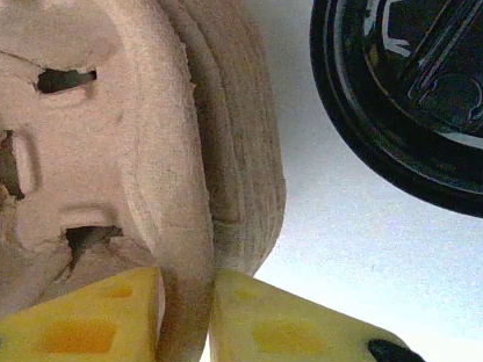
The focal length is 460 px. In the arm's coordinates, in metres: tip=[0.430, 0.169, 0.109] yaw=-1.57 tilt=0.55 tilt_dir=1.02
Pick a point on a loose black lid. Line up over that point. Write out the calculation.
Loose black lid: pixel (440, 35)
Spot straight below the gripper: (183, 290)
Error right in the image ≈ 0.044 m
Error up in the image ≈ 0.053 m
Image right, in the arm's axes = (cos(yaw), sin(yaw)) = (cos(-1.57), sin(-1.57)) = (0.001, -1.000)
Image up, in the arm's axes = (-sin(yaw), cos(yaw)) = (1.000, 0.001)
Move = error right · image right + error up · image up = 0.044 · (0.001, -1.000) + 0.053 · (1.000, 0.001) = (0.053, -0.044) m
New position = tip + move = (0.430, 0.169) + (0.053, -0.044) = (0.483, 0.125) m
Distance to move = √(0.053² + (-0.044)²) = 0.069 m
Already lined up (within 0.02 m)? 0.069 ≥ 0.02, so no
